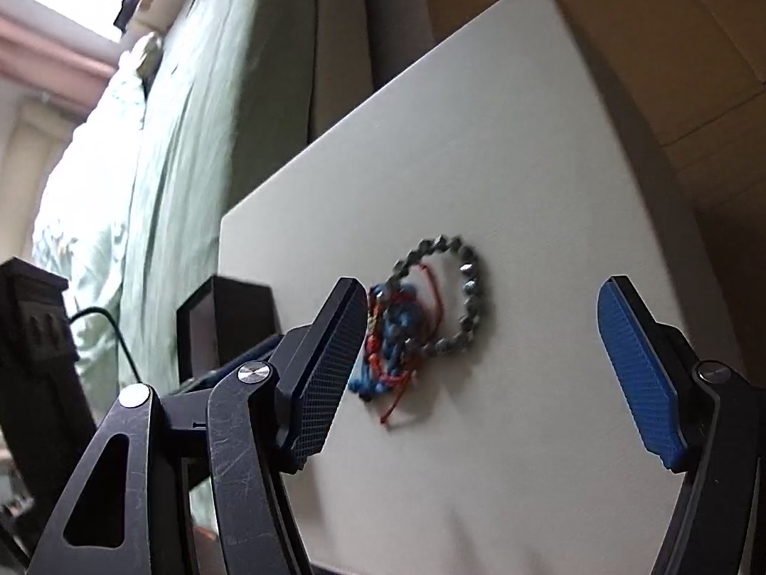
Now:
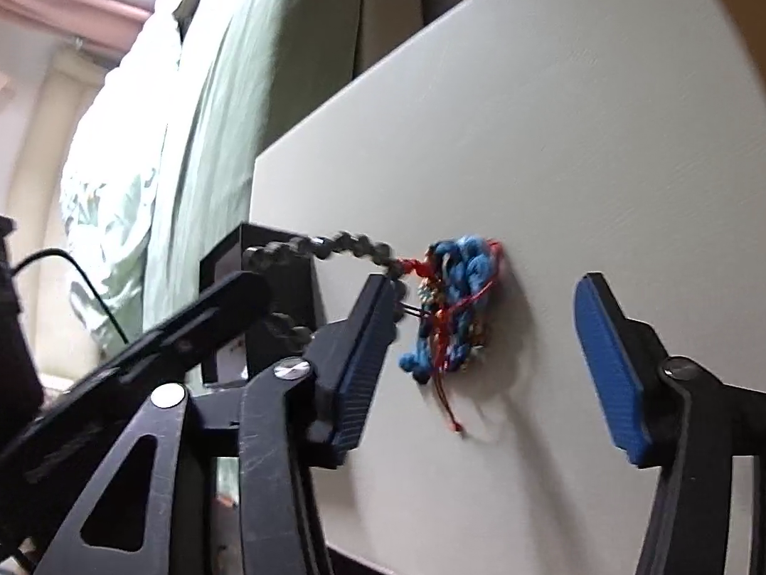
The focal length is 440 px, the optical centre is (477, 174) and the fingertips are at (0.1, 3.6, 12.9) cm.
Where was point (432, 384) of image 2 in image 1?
[377, 403]
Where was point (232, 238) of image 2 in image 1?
[204, 289]
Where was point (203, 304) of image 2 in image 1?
[181, 352]
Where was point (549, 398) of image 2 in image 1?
[506, 412]
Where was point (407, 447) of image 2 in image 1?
[365, 459]
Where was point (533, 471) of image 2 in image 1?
[493, 478]
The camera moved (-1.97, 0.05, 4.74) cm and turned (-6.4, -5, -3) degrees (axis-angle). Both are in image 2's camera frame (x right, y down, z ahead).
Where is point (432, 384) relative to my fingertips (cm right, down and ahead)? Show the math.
Same point in image 1: (377, 403)
Lens distortion: too large to triangulate
Estimated depth ~ 20.8 cm
Right of the camera ~ -2.3 cm
Down from the camera ~ 10.9 cm
From the fingertips = (right, down, depth) - fingertips = (-2.3, 10.9, 20.8) - (0.1, 3.6, 12.9) = (-2.4, 7.3, 7.9) cm
Between the fingers? no
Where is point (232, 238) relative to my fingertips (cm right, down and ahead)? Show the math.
Same point in image 1: (204, 289)
Lens distortion: too large to triangulate
Estimated depth ~ 29.3 cm
Right of the camera ~ -18.5 cm
Down from the camera ~ 4.8 cm
From the fingertips = (right, down, depth) - fingertips = (-18.5, 4.8, 29.3) - (0.1, 3.6, 12.9) = (-18.6, 1.2, 16.4) cm
Between the fingers? no
